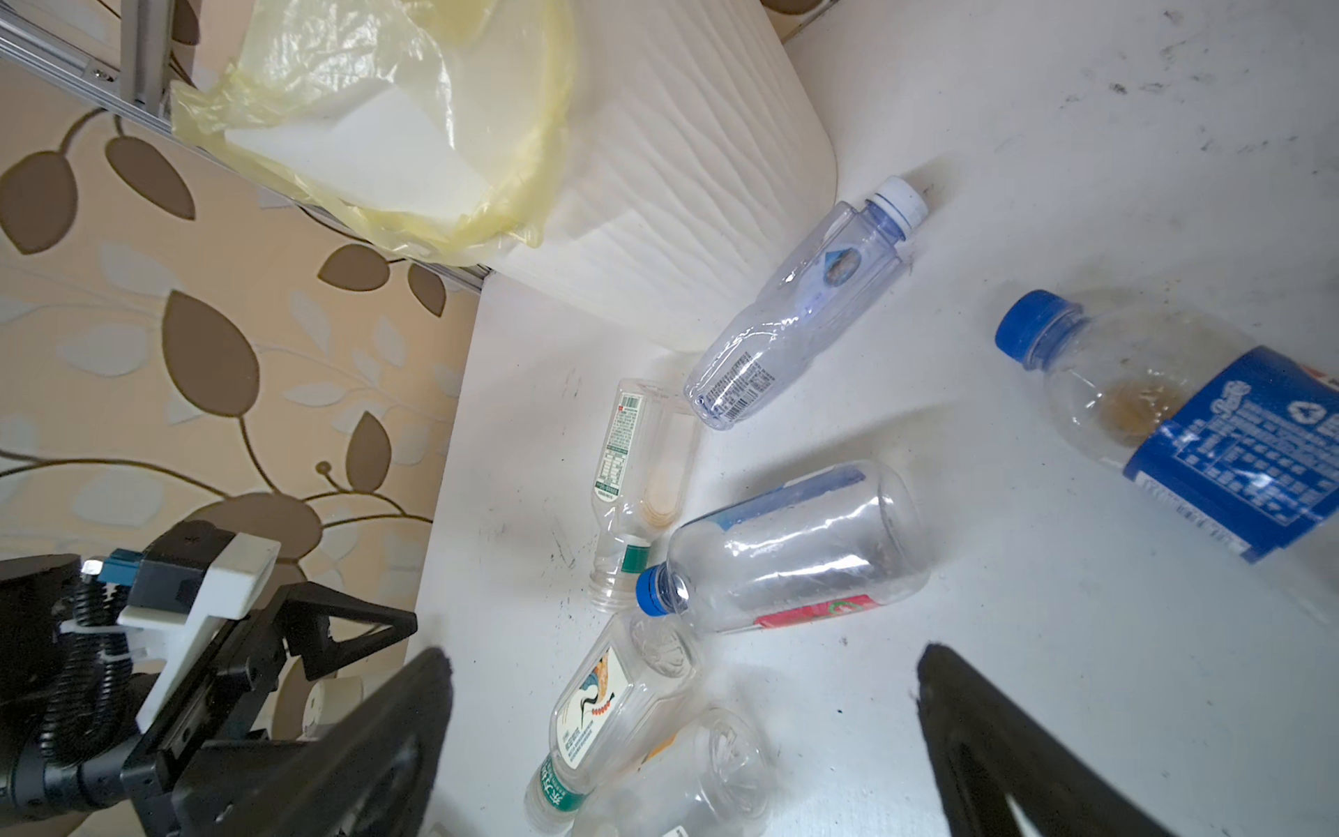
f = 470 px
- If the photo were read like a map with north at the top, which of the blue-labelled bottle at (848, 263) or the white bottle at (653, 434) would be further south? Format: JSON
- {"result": "the white bottle"}
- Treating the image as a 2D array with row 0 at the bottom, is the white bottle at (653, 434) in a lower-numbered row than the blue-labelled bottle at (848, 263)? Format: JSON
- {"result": "yes"}
